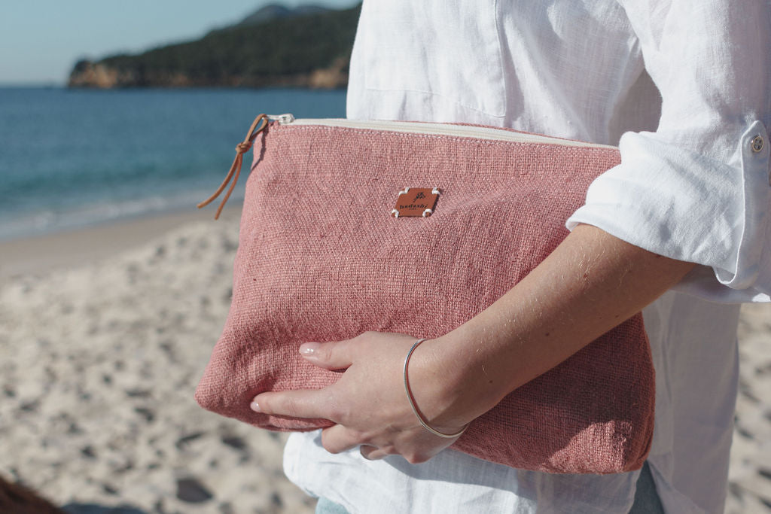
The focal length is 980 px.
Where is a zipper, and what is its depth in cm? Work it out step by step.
Location: (434, 129)
Edges: (267, 117), (613, 147)
Apparent size = sqrt((613 - 267)^2 + (147 - 117)^2) = 347 px
Actual size: about 23.0 cm
Distance from the camera = focal length * actual size / apparent size = 980 * 23.0 / 347 = 65.0 cm
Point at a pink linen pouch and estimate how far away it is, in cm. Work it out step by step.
Location: (421, 282)
Edges: (245, 208), (652, 375)
Apparent size = sqrt((652 - 245)^2 + (375 - 208)^2) = 440 px
Actual size: about 28.1 cm
Distance from the camera = focal length * actual size / apparent size = 980 * 28.1 / 440 = 62.6 cm
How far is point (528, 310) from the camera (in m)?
0.548
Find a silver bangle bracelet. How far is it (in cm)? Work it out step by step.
Location: (413, 399)
Edges: (405, 357), (440, 436)
Apparent size = sqrt((440 - 405)^2 + (436 - 357)^2) = 86 px
Actual size: about 5.0 cm
Distance from the camera = focal length * actual size / apparent size = 980 * 5.0 / 86 = 57.0 cm
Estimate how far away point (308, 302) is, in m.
0.642
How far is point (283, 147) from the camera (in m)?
0.710
